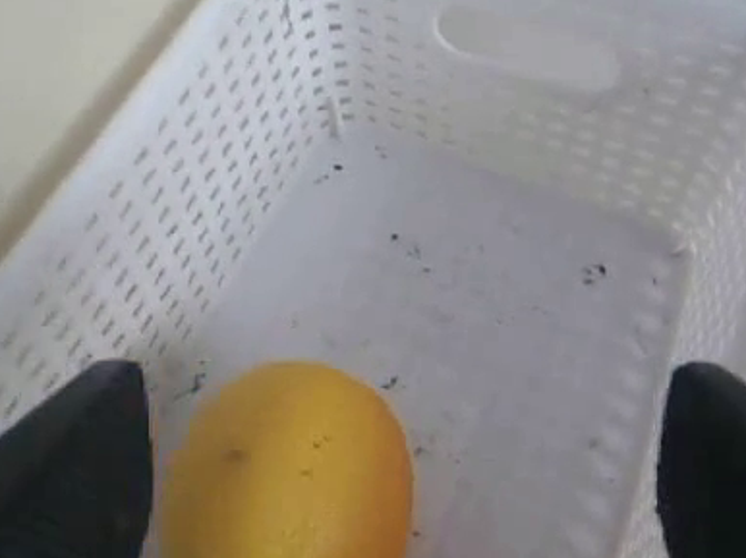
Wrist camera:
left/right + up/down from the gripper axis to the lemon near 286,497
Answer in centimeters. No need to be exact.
left by 2 centimeters, then down by 6 centimeters
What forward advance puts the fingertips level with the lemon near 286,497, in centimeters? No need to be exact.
6 centimeters
